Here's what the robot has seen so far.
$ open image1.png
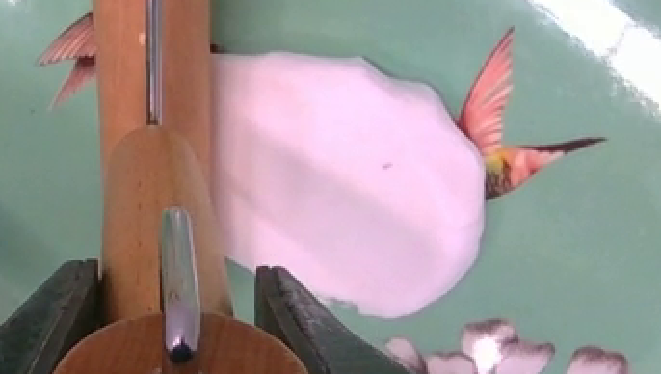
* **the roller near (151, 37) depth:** 20.0 centimeters
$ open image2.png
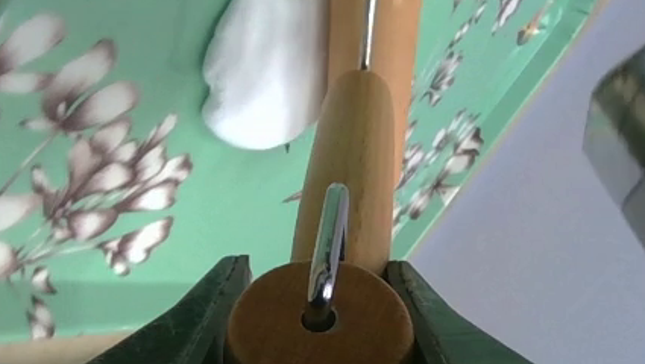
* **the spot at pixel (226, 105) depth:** 23.6 centimeters
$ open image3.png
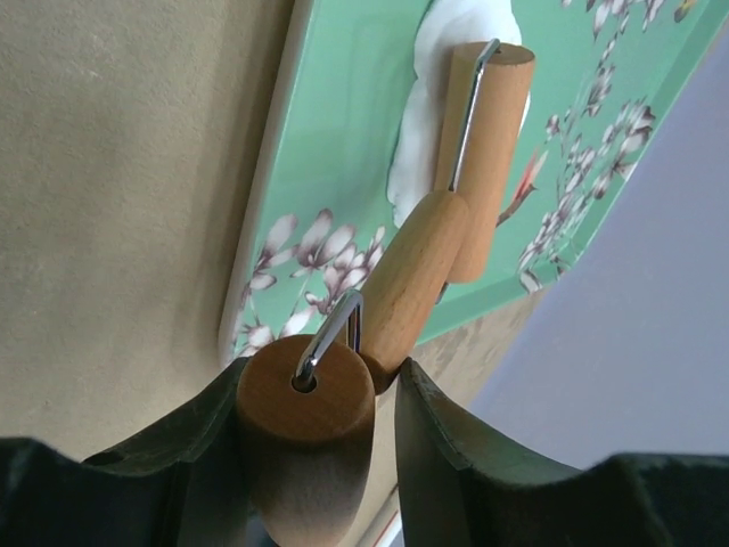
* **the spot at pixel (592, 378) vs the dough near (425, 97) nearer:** The dough near (425, 97)
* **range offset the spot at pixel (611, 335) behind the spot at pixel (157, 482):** 52.7 centimeters
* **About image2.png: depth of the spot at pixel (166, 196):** 25.0 centimeters
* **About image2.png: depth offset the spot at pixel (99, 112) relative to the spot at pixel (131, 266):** -6.6 centimeters
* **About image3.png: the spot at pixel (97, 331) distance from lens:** 15.1 centimeters
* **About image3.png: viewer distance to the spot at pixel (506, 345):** 58.5 centimeters
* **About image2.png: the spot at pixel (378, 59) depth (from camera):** 20.4 centimeters
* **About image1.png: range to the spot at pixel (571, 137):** 24.5 centimeters
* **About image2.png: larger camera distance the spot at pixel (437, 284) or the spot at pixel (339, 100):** The spot at pixel (437, 284)
